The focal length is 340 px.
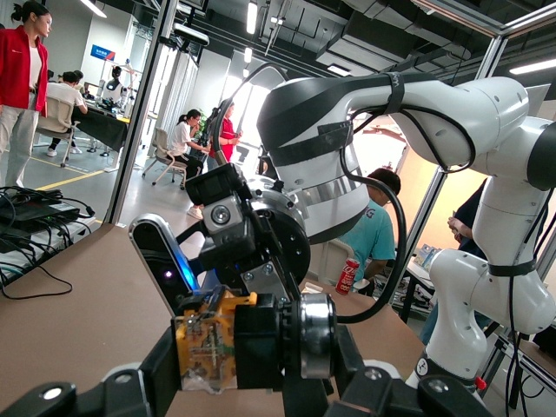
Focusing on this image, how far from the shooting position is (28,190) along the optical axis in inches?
45.65

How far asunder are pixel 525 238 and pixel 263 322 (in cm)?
60.9

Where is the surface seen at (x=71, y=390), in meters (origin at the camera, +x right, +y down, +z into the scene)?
(-0.066, 0.056, 0.106)

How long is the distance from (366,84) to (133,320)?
74.3 centimetres

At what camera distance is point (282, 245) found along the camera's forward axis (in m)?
0.305

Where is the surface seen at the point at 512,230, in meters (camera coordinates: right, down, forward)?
(0.395, 0.031, 0.569)

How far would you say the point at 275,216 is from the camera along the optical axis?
0.984ft

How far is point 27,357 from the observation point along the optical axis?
1.994ft

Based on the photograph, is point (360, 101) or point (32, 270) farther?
point (32, 270)

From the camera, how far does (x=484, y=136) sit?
1.455 feet

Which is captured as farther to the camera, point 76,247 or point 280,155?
point 76,247

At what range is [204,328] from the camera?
0.447 ft

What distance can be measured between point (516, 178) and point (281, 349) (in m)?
0.529

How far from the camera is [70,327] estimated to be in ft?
2.356

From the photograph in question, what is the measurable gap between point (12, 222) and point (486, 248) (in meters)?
1.195

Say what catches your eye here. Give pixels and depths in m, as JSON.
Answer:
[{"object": "orange switch", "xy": [207, 346], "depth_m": 0.136}]

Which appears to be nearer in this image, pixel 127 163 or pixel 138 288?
pixel 138 288

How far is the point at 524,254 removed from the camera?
58.8 centimetres
